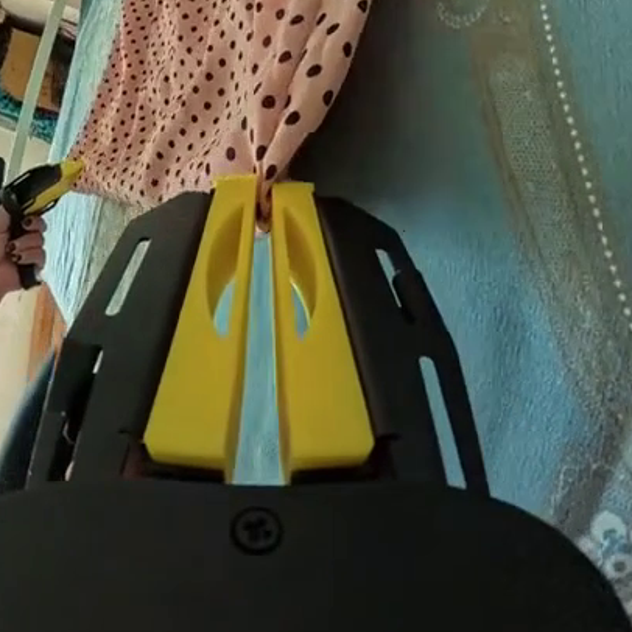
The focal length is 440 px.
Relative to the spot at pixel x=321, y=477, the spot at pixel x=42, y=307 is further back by 276.1 cm.
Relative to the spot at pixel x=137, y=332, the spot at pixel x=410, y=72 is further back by 9.8 cm.
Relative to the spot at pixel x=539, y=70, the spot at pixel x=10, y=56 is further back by 147.5 cm.
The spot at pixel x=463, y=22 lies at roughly 15.2 cm from the camera.
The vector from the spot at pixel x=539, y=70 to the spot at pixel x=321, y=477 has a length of 15.1 cm.
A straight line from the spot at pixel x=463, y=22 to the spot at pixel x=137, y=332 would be 17.5 cm long.
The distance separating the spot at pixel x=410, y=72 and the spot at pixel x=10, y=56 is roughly 245.2 cm.
